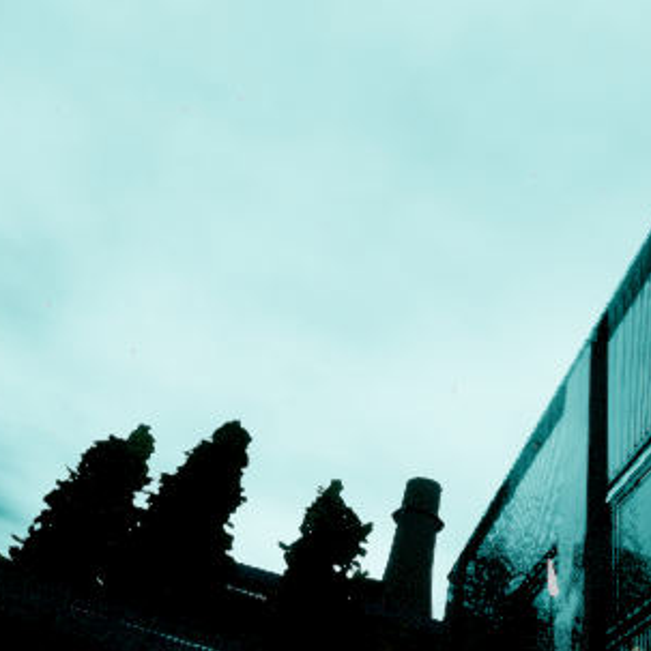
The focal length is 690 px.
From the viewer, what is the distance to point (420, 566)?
42976 millimetres

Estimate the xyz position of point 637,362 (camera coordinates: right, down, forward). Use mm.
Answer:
(3640, 493, 8630)

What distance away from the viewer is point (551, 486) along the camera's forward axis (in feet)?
35.4

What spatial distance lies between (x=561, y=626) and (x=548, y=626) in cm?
160

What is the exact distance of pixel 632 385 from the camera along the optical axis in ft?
28.0

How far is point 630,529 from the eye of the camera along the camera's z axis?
7751 millimetres

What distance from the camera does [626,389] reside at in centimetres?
872

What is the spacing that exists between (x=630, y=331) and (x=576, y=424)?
4.53 feet

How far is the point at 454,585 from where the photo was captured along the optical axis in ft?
51.4

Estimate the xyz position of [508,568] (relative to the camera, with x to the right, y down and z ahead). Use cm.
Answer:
(315, 429, 1209)

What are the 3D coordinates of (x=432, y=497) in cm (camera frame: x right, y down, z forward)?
(713, 1182, 4665)

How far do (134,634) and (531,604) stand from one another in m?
9.36

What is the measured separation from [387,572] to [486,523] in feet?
102

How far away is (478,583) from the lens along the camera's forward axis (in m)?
14.2

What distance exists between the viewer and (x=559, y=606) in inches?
324

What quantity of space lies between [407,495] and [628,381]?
40.0 metres

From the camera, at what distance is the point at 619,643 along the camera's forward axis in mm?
6877

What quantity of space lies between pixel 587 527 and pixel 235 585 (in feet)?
99.8
